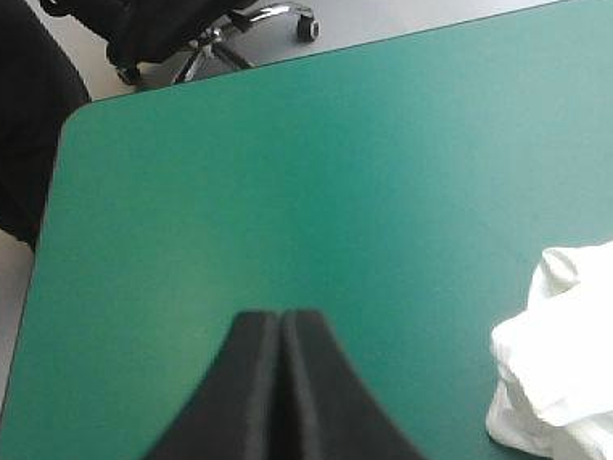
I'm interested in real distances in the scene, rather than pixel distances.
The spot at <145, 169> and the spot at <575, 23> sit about 39 cm from each other.
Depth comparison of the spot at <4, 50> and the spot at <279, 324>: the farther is the spot at <4, 50>.
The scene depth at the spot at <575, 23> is 67 cm.
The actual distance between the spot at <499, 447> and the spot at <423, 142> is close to 25 cm.
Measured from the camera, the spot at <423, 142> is 64 cm away.
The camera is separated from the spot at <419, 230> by 60 cm.
